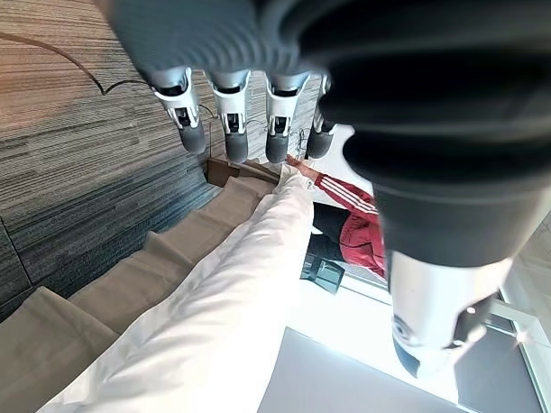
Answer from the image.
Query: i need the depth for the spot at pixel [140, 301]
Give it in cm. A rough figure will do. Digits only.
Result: 55
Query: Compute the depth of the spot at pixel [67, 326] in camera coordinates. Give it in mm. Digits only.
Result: 473
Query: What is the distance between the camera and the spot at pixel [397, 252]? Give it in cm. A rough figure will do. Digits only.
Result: 10
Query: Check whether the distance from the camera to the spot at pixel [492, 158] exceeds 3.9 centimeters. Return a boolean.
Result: true
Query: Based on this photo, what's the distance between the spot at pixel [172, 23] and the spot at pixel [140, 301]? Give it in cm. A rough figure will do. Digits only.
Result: 59
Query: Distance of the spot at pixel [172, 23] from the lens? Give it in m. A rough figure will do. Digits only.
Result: 0.07
